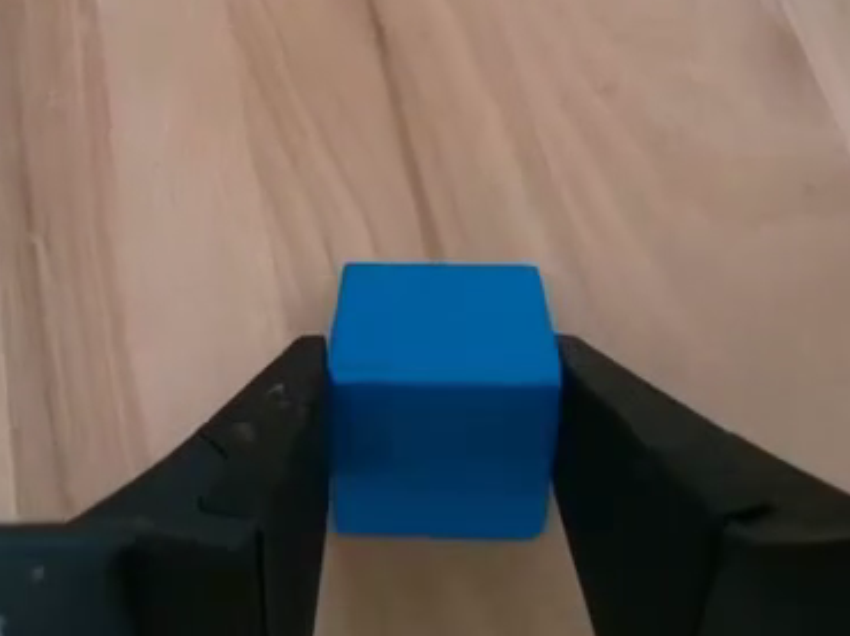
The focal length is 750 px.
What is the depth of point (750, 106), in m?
0.122
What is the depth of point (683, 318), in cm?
11.3
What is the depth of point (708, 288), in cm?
11.3
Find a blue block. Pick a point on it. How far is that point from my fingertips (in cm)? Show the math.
Where the fingertips would meet: pixel (431, 385), depth ≈ 11.0 cm
Blue block: pixel (442, 393), depth ≈ 9.4 cm
Ahead = object depth - fingertip depth = 9.4 - 11.0 = -1.6 cm
Right of the fingertips ≈ 0.0 cm
Down from the fingertips ≈ -0.2 cm
Total distance = sqrt(ahead^2 + right^2 + down^2) = sqrt((-1.6)^2 + 0.0^2 + (-0.2)^2) = 1.6 cm
